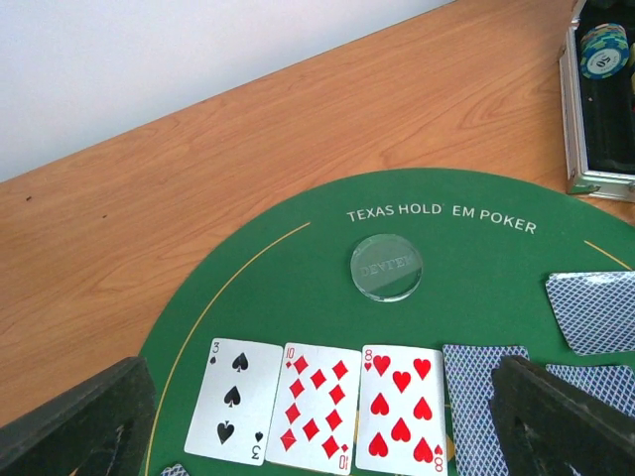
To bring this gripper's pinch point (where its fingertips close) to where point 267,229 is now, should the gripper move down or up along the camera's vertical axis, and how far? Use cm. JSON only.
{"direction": "up", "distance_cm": 4.4}

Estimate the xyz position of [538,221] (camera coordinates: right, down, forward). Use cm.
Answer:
(19.6, -1.5, 33.8)

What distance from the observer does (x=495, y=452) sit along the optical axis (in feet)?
0.834

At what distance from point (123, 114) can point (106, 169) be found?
78mm

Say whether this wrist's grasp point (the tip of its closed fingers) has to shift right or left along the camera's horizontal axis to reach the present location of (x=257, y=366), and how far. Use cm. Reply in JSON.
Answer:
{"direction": "left", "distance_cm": 4.6}

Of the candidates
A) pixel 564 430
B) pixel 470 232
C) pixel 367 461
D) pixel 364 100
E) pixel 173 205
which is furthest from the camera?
pixel 364 100

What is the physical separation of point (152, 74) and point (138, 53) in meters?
0.029

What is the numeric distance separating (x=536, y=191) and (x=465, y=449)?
0.760 ft

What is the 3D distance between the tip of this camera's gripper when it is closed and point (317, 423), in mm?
207

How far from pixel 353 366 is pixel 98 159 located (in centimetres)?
37.9

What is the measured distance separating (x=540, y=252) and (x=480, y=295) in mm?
66

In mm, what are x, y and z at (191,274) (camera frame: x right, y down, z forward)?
(-113, 32, 357)

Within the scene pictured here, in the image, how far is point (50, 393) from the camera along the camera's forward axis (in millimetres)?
321

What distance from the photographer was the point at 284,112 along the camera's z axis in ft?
1.486

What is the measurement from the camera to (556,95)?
1.349ft

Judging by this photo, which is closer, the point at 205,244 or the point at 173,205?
the point at 205,244

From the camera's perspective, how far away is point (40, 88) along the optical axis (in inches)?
16.27

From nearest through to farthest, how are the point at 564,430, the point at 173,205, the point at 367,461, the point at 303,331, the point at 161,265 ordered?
the point at 564,430 → the point at 367,461 → the point at 303,331 → the point at 161,265 → the point at 173,205

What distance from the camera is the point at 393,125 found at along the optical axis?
420mm

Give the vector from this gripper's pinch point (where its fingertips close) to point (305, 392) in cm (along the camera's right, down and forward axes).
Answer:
(-0.8, 8.0, 19.5)

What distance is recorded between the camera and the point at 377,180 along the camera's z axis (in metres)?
0.384

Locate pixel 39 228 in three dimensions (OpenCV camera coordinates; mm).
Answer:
(-297, -11, 414)

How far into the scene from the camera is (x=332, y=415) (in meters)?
0.279

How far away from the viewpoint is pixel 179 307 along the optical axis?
0.342m

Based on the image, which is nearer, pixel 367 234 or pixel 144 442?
pixel 144 442

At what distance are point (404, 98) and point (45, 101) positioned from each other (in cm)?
40.0

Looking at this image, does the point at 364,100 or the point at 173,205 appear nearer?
the point at 173,205
